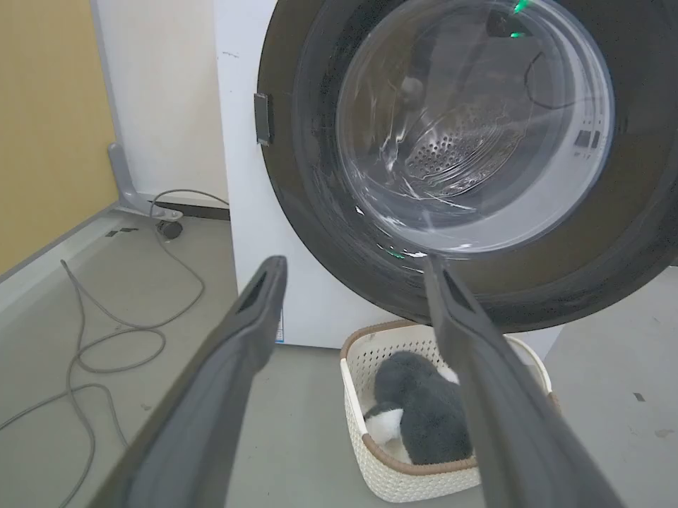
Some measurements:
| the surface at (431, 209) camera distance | 54 cm |
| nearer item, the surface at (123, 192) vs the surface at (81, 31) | the surface at (81, 31) |
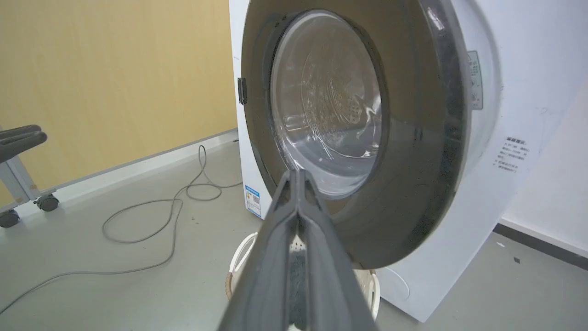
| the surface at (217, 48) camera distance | 108 cm |
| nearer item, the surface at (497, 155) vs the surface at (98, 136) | the surface at (497, 155) |
